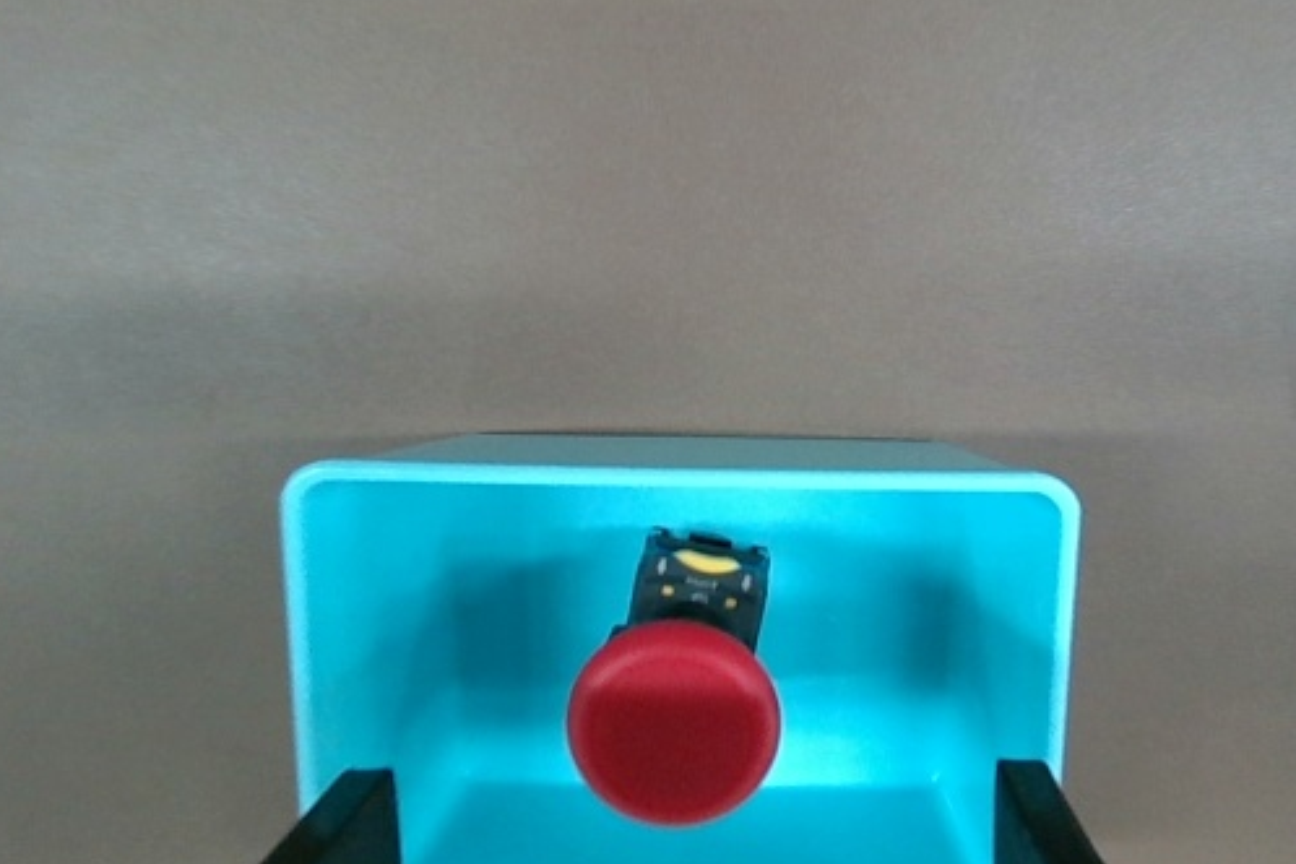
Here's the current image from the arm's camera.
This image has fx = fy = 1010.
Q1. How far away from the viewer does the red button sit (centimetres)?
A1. 17.5cm.

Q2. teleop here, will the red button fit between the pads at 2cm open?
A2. No.

